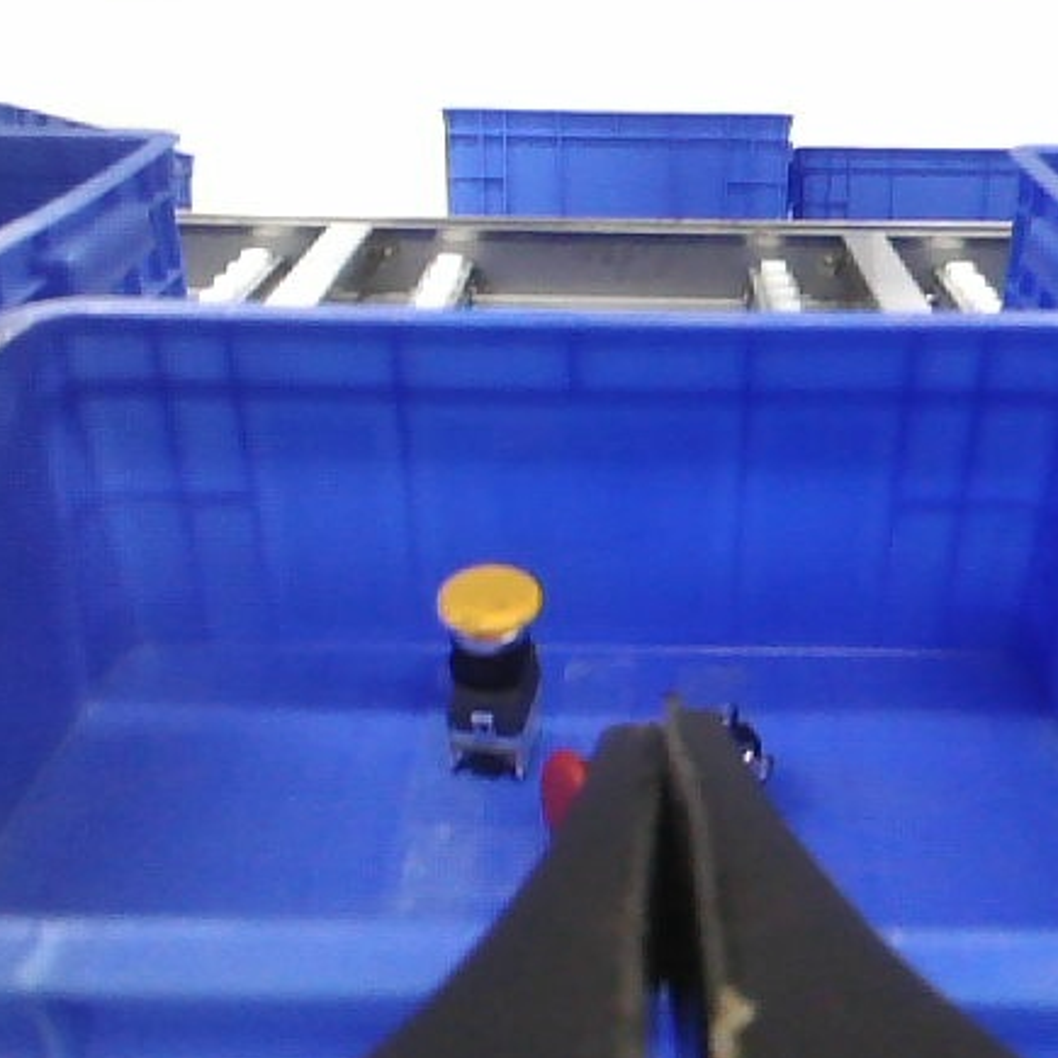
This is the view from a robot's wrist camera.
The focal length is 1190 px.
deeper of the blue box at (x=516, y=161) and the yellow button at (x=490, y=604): blue box
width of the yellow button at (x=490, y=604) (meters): 0.037
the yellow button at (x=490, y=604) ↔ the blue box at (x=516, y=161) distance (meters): 1.156
